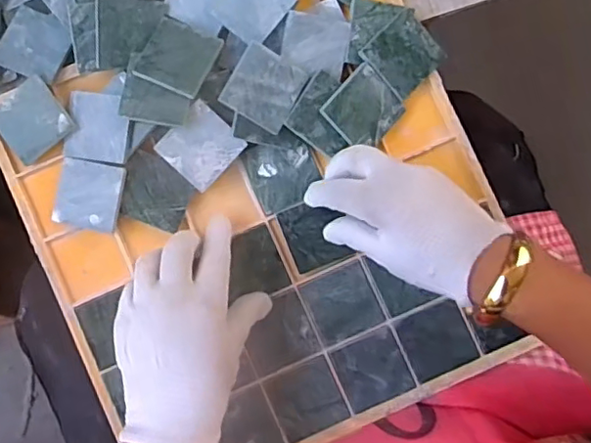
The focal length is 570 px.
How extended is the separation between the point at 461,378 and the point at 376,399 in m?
0.066

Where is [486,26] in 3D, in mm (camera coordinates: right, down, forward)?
(334, -346, 1022)

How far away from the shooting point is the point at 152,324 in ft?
1.185

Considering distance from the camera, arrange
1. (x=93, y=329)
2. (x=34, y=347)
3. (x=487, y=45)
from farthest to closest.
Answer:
(x=487, y=45) > (x=34, y=347) > (x=93, y=329)

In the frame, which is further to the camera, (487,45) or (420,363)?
(487,45)

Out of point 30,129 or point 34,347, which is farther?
point 34,347

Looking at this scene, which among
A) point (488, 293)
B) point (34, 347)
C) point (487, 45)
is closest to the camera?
point (488, 293)

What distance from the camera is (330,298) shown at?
17.05 inches

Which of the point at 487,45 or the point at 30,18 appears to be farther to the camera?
the point at 487,45

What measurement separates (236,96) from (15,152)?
6.95 inches

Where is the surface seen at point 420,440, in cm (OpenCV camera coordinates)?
(8.1, 14.4, 41.2)

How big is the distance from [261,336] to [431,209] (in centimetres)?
16.2

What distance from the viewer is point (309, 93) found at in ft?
1.339

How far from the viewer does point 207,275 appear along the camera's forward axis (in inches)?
14.91

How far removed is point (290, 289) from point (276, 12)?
20.3cm

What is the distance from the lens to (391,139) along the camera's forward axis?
43.5cm

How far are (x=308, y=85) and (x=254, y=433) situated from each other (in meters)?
0.257

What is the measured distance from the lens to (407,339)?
44.5cm

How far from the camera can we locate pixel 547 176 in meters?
1.061

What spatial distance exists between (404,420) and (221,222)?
19.1 centimetres

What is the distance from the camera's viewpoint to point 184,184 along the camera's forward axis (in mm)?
417

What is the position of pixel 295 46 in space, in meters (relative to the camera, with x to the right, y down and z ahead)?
(0.000, -0.126, 0.401)

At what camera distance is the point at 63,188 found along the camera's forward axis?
41.2 centimetres
